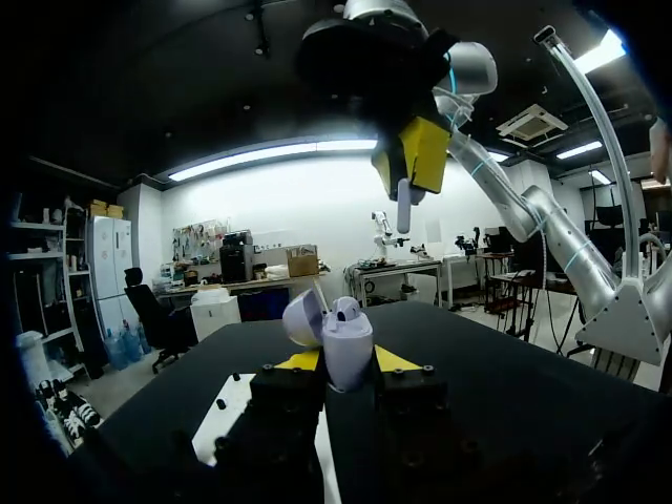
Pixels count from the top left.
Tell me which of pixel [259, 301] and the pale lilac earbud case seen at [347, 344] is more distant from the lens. Pixel [259, 301]
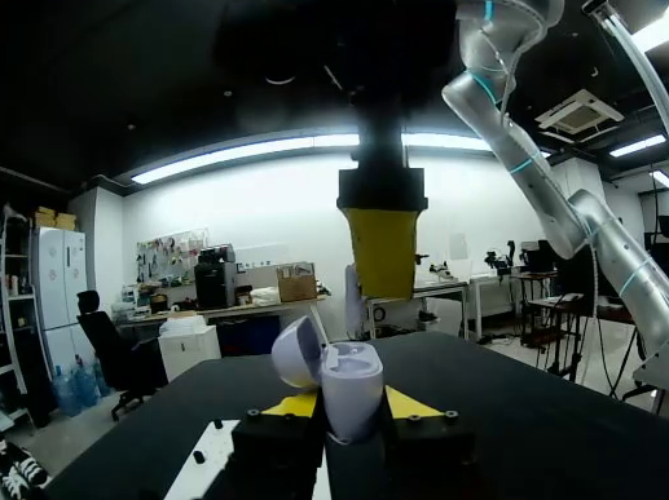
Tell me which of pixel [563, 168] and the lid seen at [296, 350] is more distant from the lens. Pixel [563, 168]
